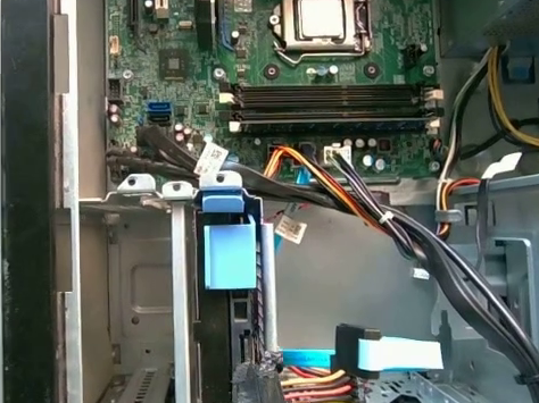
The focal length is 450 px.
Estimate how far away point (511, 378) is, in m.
0.268
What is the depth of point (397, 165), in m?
0.331
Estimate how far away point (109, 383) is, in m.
0.304
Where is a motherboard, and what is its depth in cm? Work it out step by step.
Position in the image: (257, 41)
Endpoints: (107, 55), (436, 55)
Apparent size = 436 − 107 = 329 px
Physical size ≈ 24.4 cm
Distance = focal length × physical size / apparent size = 450 × 24.4 / 329 = 33.4 cm
